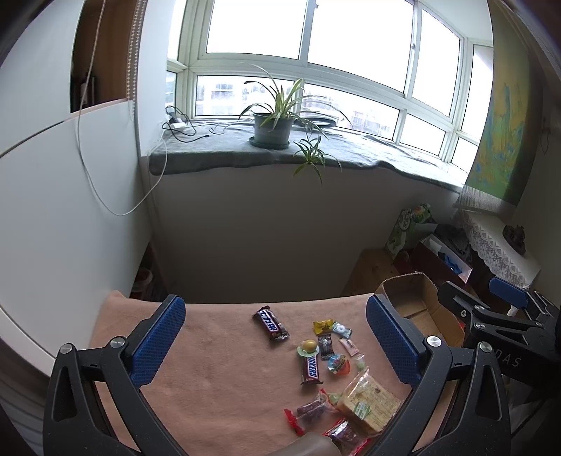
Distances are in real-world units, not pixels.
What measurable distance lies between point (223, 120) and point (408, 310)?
131.8 cm

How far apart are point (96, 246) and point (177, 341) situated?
289 mm

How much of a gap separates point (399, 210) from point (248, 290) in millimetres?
860

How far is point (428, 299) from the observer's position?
1.473ft

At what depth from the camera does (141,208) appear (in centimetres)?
65.7

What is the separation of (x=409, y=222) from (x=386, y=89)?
112.9 cm

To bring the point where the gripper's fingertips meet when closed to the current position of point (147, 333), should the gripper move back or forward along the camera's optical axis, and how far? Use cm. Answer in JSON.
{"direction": "back", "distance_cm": 5.4}

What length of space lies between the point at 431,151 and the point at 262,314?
2177mm

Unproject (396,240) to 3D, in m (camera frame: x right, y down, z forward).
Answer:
(0.606, 0.036, 0.968)

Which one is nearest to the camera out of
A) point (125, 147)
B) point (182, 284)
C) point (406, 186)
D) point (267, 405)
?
point (267, 405)

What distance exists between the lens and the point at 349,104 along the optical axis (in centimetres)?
130.5

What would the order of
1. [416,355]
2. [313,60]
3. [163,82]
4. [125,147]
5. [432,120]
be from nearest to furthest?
[416,355], [125,147], [163,82], [313,60], [432,120]

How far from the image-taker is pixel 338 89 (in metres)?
1.210

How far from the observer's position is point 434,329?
399 millimetres

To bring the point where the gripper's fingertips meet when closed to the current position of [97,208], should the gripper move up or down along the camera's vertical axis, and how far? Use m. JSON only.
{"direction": "up", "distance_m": 0.093}

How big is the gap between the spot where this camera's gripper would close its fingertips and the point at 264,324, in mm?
298

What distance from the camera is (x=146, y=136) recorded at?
1.965 feet

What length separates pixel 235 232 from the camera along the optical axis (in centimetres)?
83.3

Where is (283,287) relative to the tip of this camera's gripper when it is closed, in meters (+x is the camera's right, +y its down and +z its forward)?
(0.036, 0.247, 0.974)

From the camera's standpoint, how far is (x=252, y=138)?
780 millimetres

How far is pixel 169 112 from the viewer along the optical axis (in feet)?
2.804

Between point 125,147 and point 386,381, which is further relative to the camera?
point 125,147

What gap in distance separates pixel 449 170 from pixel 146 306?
1990 mm

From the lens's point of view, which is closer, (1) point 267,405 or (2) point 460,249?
(1) point 267,405

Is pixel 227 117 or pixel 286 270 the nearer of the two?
pixel 286 270

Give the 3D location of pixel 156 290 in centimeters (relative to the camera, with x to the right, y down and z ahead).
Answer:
(-53.4, 25.3, 83.1)

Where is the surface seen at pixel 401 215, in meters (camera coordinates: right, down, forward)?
(0.612, -0.087, 0.926)
